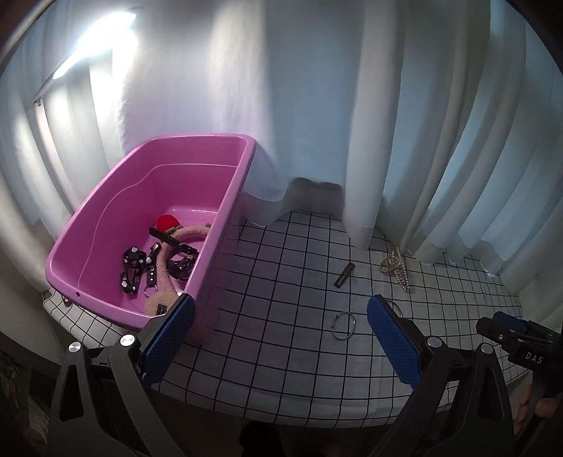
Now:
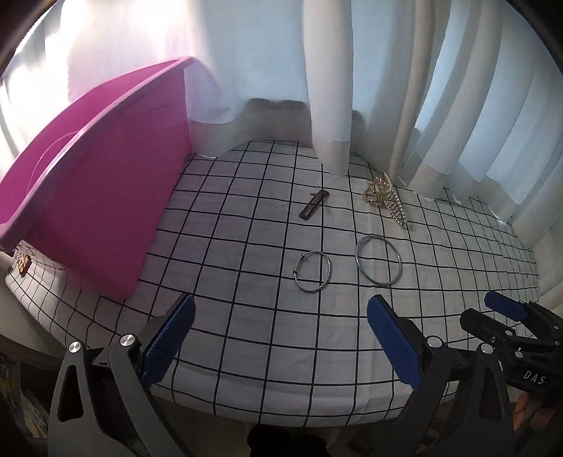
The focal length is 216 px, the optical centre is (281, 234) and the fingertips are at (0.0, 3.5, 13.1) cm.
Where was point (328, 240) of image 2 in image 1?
[353, 303]
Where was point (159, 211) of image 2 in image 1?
[226, 274]
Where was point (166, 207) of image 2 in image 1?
[231, 270]
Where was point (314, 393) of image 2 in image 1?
[342, 404]
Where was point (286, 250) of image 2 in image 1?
[325, 311]
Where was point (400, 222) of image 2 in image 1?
[404, 287]
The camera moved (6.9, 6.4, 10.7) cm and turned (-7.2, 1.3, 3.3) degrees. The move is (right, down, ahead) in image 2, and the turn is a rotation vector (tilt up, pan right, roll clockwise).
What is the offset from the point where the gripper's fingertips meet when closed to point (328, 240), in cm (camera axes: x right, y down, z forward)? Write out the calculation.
Match in image 1: (353, 303)
Lens distortion: too large to triangulate
Depth by eye: about 27.4 cm
Right of the camera = (x - centre x) * depth / focal length = (328 - 281) * 27.4 / 216 = 6.0 cm
Down from the camera = (y - centre y) * depth / focal length = (240 - 234) * 27.4 / 216 = 0.8 cm
Offset = (right, down, depth) - fingertips = (6.0, 0.8, 27.4) - (0.0, 3.5, 13.1) = (6.0, -2.7, 14.3) cm
Is that point where the fingertips would close? no
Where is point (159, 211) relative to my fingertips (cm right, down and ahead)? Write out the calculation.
Match in image 1: (226, 274)
Lens distortion: too large to triangulate
Depth by eye: about 26.8 cm
Right of the camera: about -17.3 cm
Down from the camera: about -3.3 cm
Offset = (right, down, depth) - fingertips = (-17.3, -3.3, 26.8) - (0.0, 3.5, 13.1) = (-17.3, -6.8, 13.7) cm
Is that point where the fingertips would close? no
